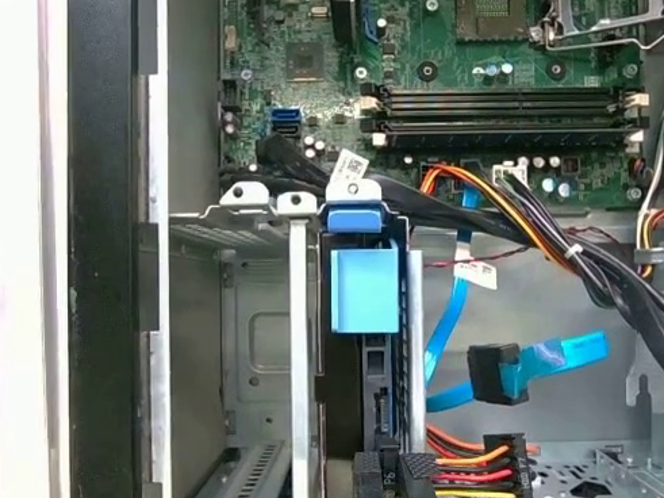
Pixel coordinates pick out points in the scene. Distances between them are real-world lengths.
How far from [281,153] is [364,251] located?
11.1 cm

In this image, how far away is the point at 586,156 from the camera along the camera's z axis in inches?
12.00

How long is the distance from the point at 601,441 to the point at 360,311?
231 millimetres

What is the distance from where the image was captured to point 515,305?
31.9 cm

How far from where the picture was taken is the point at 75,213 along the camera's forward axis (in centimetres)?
15.5

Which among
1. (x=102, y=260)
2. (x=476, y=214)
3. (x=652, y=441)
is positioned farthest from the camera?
(x=652, y=441)

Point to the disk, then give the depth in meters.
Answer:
[367,389], 0.170 meters

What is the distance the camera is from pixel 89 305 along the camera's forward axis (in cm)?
15.3

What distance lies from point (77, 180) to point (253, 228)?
0.072m

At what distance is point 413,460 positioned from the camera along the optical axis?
0.149 m

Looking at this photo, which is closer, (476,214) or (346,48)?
(476,214)

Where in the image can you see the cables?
(482,467)

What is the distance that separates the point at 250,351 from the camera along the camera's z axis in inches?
12.67

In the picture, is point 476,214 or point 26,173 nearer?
point 476,214

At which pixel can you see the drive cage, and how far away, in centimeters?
(260,347), 32.2 centimeters

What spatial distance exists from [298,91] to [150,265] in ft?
0.612

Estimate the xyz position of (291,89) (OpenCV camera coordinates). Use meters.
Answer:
(-0.023, -0.092, 0.316)

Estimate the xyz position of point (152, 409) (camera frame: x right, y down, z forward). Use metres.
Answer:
(-0.053, 0.047, 0.158)

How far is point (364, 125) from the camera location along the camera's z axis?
29.7 cm

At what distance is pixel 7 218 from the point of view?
0.339m
